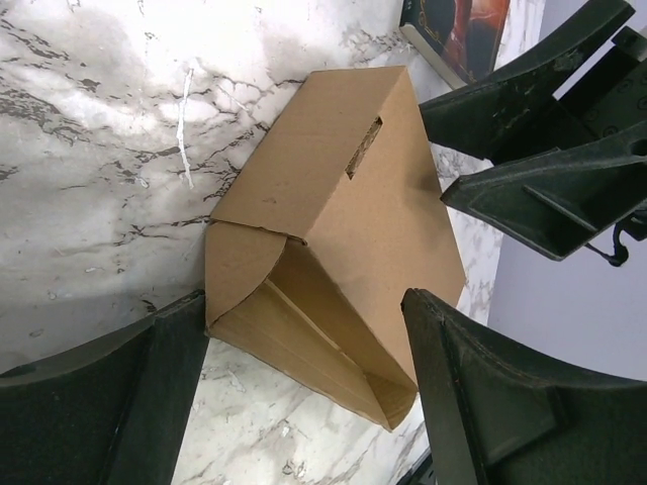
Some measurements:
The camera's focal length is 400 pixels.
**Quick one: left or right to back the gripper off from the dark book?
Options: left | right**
left

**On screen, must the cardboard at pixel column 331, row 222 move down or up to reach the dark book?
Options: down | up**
up

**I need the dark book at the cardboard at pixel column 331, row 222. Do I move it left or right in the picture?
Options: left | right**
left

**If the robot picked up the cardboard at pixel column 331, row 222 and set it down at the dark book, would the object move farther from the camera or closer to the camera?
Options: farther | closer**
farther

